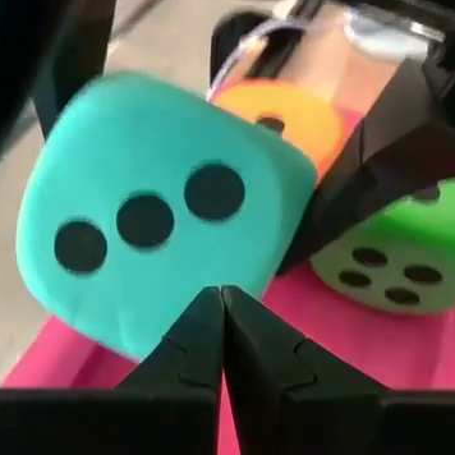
How far must the fingertips go to be at the green die seen at (412, 261)? Answer in m. Return JSON. -> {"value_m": 0.131}
which way to nudge the arm for the teal die seen at (170, 187), left or right
Return JSON. -> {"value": "left"}
what's the forward distance to the teal die seen at (170, 187) from the fingertips along the tool axis
Answer in m. Return JSON. -> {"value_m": 0.015}
